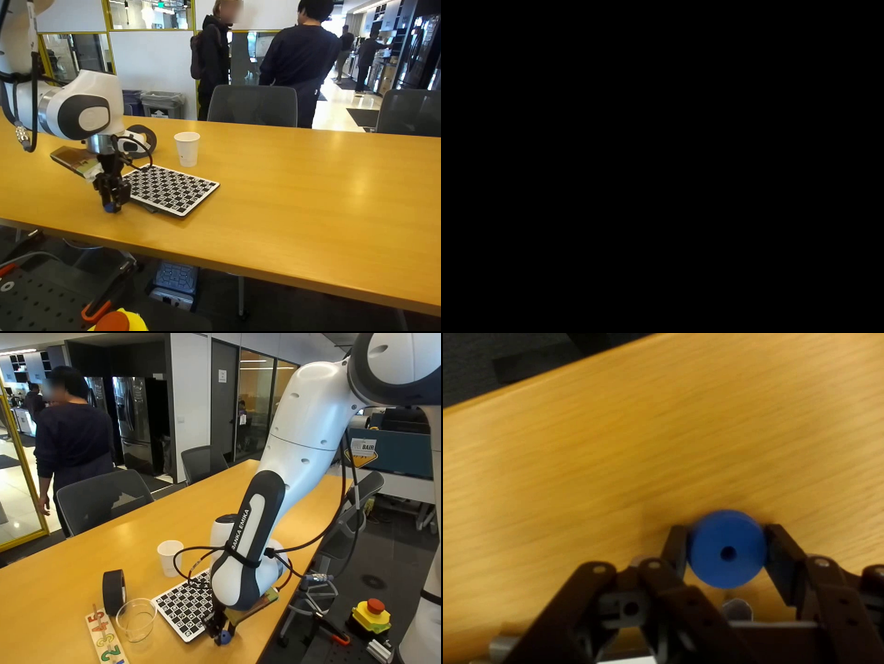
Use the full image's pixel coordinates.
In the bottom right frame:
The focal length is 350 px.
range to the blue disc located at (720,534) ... 15.8 centimeters
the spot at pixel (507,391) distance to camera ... 14.9 centimeters
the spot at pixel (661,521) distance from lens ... 16.7 centimeters
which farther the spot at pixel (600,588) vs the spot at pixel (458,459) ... the spot at pixel (458,459)
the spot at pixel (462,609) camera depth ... 17.0 centimeters
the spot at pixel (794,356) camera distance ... 15.4 centimeters
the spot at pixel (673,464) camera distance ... 16.1 centimeters
